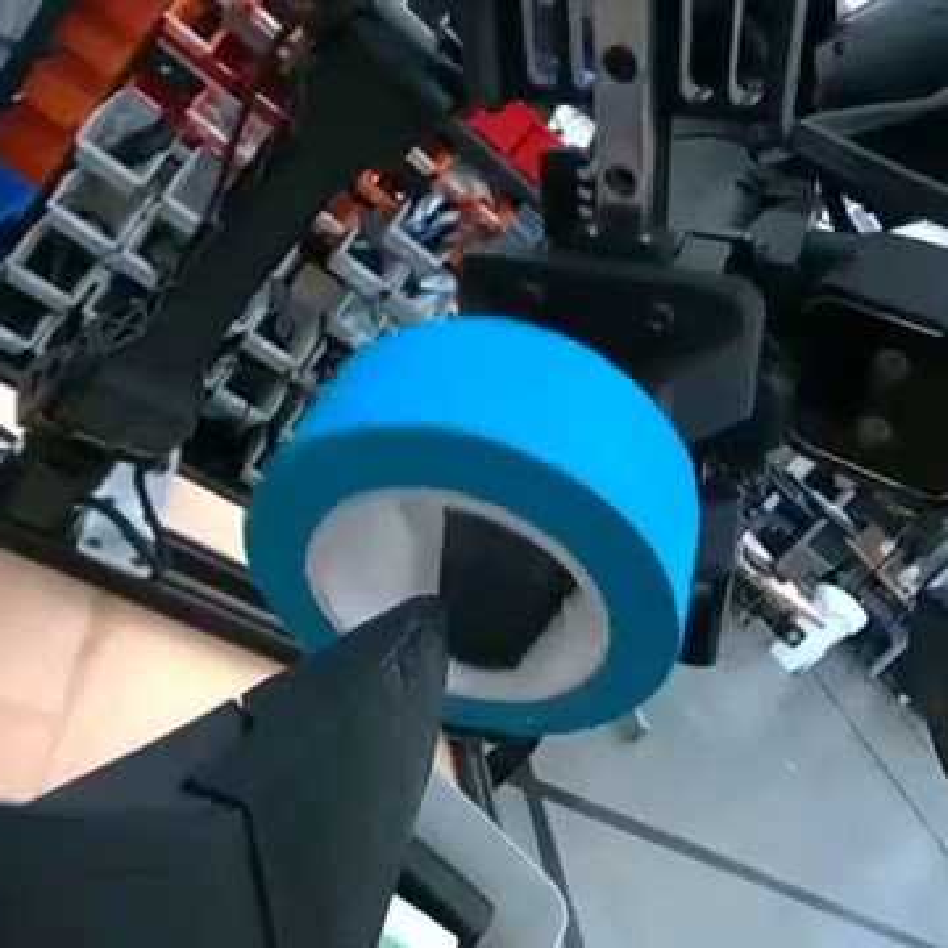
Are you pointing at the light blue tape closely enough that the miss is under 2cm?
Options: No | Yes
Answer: No
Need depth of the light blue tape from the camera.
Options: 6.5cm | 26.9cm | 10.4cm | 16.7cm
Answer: 10.4cm
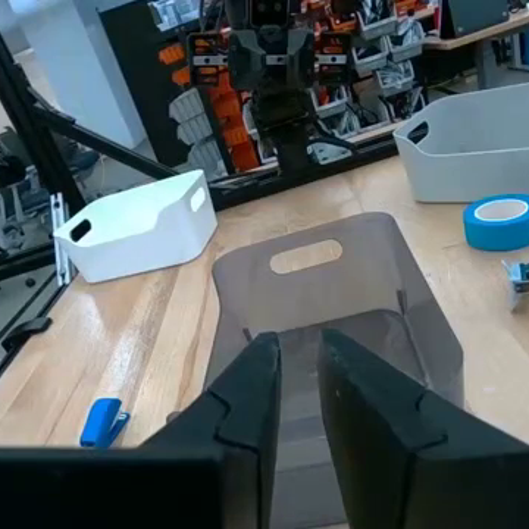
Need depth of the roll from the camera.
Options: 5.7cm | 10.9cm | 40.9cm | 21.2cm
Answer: 40.9cm
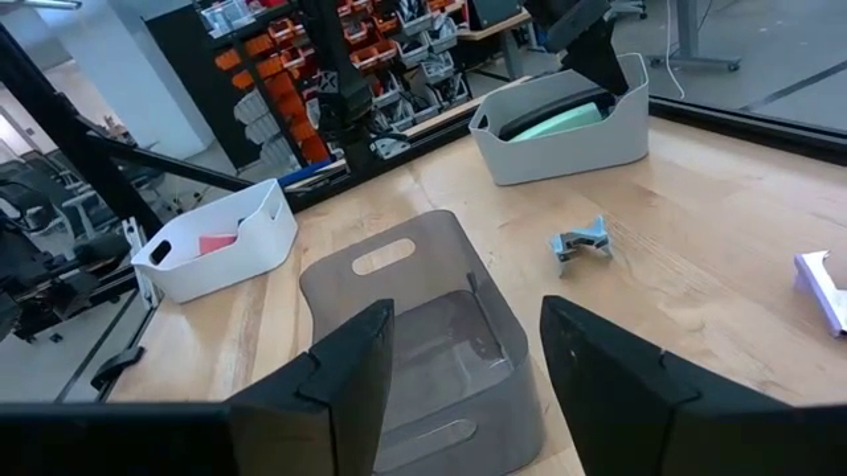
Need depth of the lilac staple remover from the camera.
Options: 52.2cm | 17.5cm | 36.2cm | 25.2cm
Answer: 25.2cm
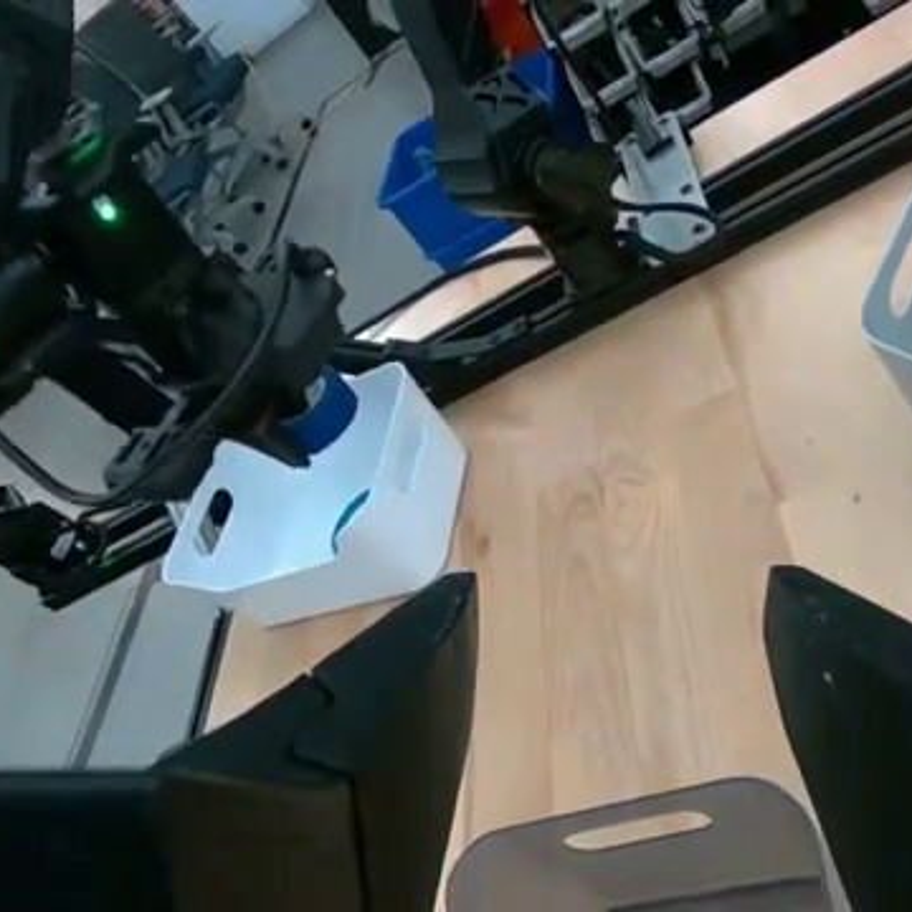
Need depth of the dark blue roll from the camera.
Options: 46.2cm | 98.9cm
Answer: 46.2cm
